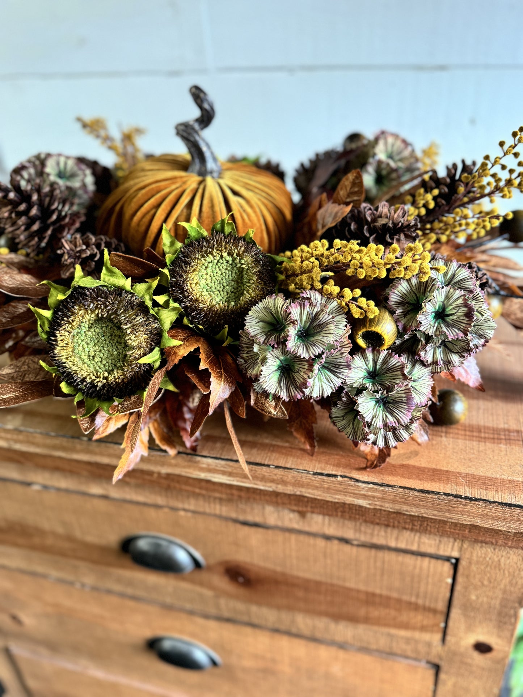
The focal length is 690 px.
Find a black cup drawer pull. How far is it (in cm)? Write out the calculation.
Position in the image: (162, 553)
Edge pixels: (122, 543), (204, 564)
Span in pixels = √((204 - 122)² + (564 - 543)²) = 85 px
Physical span ≈ 9.0 cm
Distance from the camera = focal length × physical span / span in pixels = 690 × 9.0 / 85 = 73.1 cm
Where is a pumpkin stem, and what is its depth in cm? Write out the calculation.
Position in the image: (197, 139)
Edge pixels: (195, 85), (203, 175)
Span in pixels = √((203 - 195)² + (175 - 85)²) = 90 px
Physical span ≈ 8.8 cm
Distance from the camera = focal length × physical span / span in pixels = 690 × 8.8 / 90 = 67.5 cm
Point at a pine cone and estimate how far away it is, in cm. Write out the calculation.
Position in the image: (376, 226)
Edge pixels: (323, 233), (419, 225)
Span in pixels = √((419 - 323)² + (233 - 225)²) = 96 px
Physical span ≈ 8.3 cm
Distance from the camera = focal length × physical span / span in pixels = 690 × 8.3 / 96 = 59.7 cm
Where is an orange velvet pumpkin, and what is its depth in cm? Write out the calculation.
Position in the image: (197, 195)
Edge pixels: (107, 198), (289, 192)
Span in pixels = √((289 - 107)² + (198 - 192)²) = 182 px
Physical span ≈ 17.5 cm
Distance from the camera = focal length × physical span / span in pixels = 690 × 17.5 / 182 = 66.3 cm
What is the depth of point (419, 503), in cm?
59.4
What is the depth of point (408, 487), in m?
0.600
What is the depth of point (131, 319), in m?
0.558
